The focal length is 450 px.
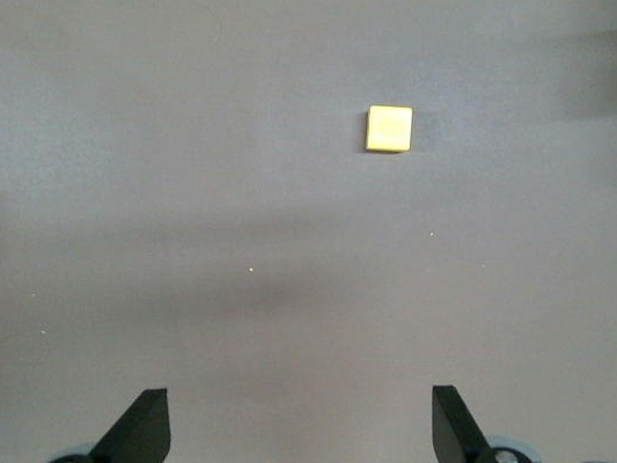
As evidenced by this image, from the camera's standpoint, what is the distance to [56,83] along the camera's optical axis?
59.7cm

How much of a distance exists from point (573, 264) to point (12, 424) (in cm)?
83.4

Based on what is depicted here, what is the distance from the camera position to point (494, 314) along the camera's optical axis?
1.942 feet

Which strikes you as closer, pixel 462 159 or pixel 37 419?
pixel 462 159

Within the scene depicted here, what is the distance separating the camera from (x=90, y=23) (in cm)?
58.1

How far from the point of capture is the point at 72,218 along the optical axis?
624 mm

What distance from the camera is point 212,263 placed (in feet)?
2.021

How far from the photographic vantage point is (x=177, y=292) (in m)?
0.627

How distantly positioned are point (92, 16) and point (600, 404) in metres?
0.854

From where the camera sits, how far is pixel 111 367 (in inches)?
25.74

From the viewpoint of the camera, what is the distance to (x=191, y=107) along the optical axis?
1.922 ft

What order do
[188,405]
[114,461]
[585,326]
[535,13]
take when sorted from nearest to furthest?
[114,461] → [535,13] → [585,326] → [188,405]

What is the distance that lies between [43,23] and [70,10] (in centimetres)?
3.9

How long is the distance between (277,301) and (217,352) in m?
0.115

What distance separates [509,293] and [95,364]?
23.21 inches

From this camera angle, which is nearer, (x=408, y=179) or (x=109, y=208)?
(x=408, y=179)

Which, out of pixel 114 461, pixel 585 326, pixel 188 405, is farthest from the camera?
pixel 188 405

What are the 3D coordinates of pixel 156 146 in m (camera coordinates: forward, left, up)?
(0.598, 0.199, 0.112)

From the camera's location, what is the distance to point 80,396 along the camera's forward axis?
0.665m

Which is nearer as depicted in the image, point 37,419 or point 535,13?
point 535,13

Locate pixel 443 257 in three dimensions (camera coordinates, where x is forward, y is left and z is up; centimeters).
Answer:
(58.6, -18.0, -3.5)

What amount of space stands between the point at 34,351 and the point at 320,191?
1.555ft

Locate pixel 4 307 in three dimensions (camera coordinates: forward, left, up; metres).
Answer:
(0.654, 0.432, -0.108)
